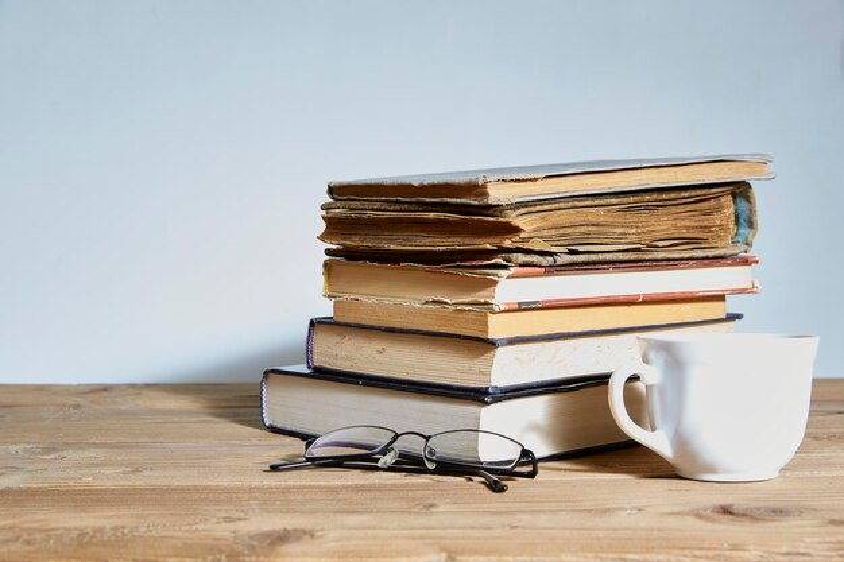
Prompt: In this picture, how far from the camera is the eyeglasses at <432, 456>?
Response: approximately 40.3 in

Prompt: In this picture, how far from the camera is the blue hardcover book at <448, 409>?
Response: approximately 41.0 in

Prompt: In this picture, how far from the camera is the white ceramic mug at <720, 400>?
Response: approximately 38.2 in

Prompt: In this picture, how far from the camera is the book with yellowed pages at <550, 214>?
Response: approximately 41.4 in

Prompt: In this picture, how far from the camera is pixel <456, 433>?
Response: approximately 40.5 in

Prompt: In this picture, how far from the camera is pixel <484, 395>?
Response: approximately 40.1 in

